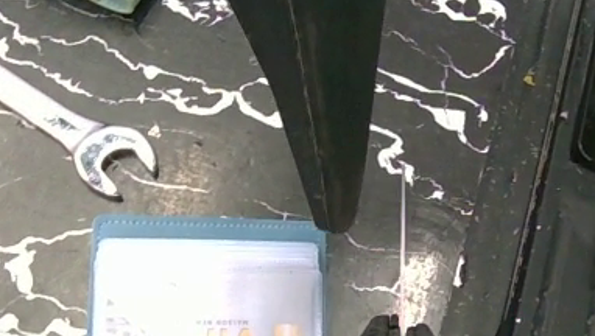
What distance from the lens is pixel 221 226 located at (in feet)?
1.051

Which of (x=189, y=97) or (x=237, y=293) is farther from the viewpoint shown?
(x=189, y=97)

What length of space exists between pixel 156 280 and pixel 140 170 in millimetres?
62

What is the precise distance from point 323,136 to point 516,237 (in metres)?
0.251

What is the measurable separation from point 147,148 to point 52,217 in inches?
2.04

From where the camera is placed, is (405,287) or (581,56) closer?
(405,287)

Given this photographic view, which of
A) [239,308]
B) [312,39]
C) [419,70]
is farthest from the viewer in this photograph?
[419,70]

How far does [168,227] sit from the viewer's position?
12.52 inches

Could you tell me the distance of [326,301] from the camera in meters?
0.321

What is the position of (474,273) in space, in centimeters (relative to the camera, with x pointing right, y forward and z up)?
(9.1, 33.6, -5.4)

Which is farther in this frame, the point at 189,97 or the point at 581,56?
the point at 581,56

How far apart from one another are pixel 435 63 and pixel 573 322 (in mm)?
162

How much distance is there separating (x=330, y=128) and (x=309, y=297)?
18.5 cm

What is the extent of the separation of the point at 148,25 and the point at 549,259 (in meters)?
0.240

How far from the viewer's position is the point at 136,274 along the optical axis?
297mm

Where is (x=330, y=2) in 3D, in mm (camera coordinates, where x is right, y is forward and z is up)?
(6, 120, 28)

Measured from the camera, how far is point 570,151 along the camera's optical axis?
1.220ft

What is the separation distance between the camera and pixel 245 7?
11.5 cm

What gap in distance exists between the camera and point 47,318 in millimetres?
305

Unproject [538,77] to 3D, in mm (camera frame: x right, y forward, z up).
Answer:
(141, 386, 54)

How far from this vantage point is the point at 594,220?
0.358 meters

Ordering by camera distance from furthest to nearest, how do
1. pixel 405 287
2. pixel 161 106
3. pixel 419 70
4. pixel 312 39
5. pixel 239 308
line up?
pixel 419 70
pixel 161 106
pixel 405 287
pixel 239 308
pixel 312 39

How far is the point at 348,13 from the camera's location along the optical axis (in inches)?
5.07
